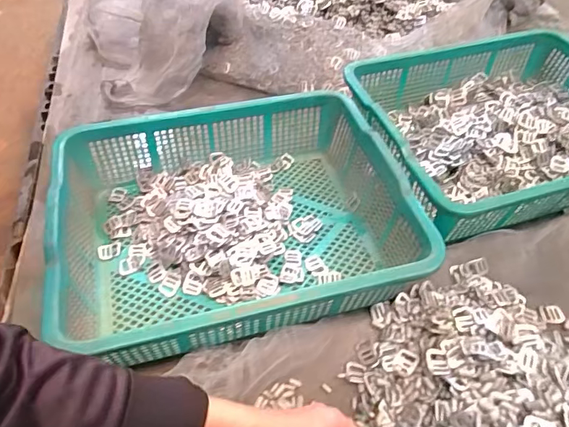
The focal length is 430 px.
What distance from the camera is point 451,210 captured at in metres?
0.607

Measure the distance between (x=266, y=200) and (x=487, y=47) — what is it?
57.9 centimetres

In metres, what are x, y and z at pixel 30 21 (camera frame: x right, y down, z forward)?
(-0.816, -0.617, 1.353)

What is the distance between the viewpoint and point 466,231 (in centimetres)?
69.2

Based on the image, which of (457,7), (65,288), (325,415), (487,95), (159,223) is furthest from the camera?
(457,7)

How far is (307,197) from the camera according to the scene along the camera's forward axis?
74.9 centimetres

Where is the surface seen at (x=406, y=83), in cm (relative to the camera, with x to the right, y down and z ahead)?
(24.7, -26.4, 88.8)

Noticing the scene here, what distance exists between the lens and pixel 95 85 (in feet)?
3.079

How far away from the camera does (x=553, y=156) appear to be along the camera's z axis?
0.787 metres

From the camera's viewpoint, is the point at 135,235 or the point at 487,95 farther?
the point at 487,95

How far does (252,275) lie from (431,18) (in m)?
0.779

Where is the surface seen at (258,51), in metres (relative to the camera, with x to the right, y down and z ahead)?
(-0.060, -0.363, 0.968)

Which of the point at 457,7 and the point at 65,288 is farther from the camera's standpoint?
the point at 457,7

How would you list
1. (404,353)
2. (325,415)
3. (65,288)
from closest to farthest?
(325,415), (65,288), (404,353)

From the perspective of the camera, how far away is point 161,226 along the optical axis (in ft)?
2.149

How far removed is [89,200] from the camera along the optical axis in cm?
71.9

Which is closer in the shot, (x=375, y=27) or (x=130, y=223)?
(x=130, y=223)

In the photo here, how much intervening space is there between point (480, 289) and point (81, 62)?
3.132 feet

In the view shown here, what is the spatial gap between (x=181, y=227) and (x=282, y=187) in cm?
19.8

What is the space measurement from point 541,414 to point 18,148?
108.3 cm

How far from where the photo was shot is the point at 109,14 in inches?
38.02

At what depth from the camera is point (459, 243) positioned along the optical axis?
695 millimetres

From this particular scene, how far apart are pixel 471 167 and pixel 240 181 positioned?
15.63 inches
